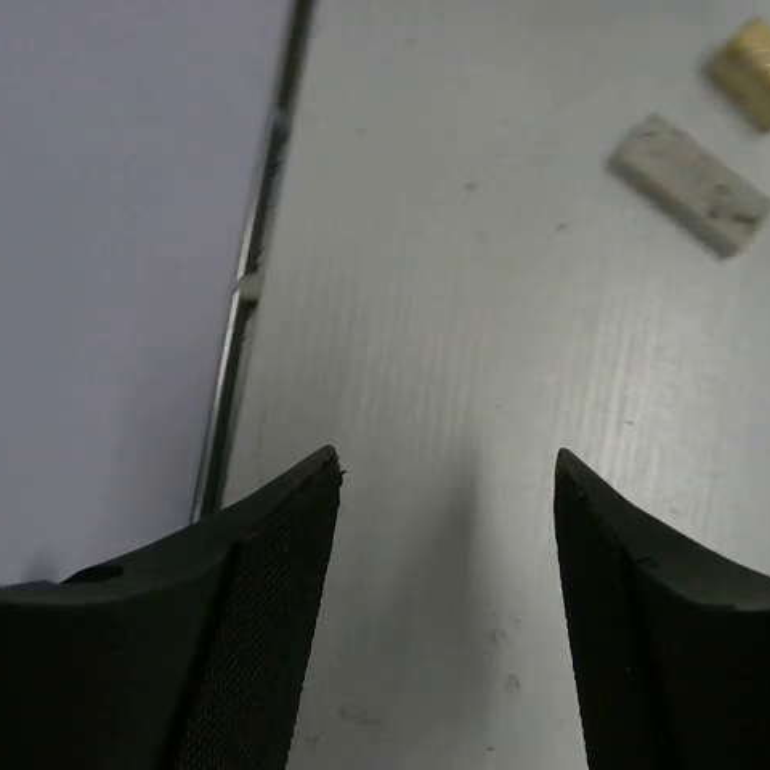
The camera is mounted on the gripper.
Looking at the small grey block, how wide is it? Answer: about 2.3 centimetres
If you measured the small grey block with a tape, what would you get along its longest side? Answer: about 5.3 centimetres
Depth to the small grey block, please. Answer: about 21.3 centimetres
